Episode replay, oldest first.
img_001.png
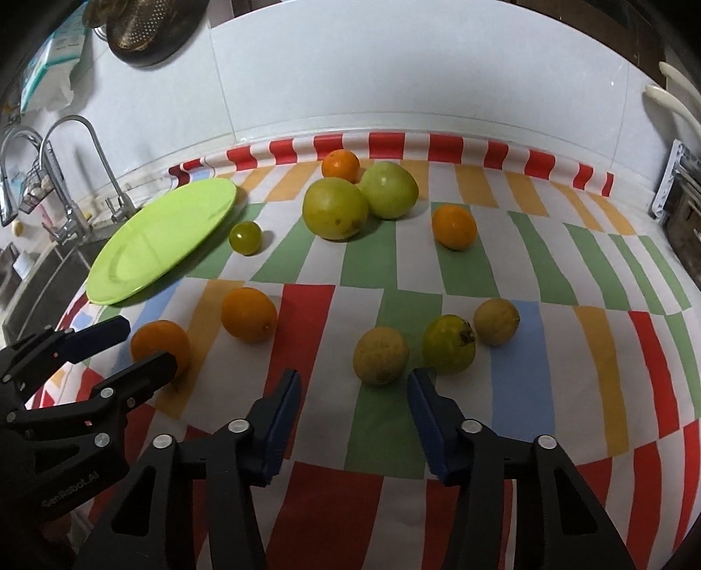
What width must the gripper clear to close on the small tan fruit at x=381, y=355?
approx. 2.5 centimeters
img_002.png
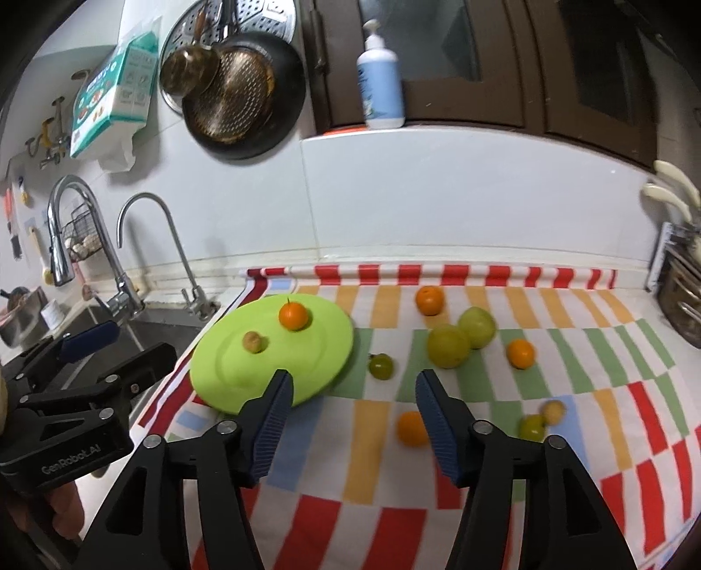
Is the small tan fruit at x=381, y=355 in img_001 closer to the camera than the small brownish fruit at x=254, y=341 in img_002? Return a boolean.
true
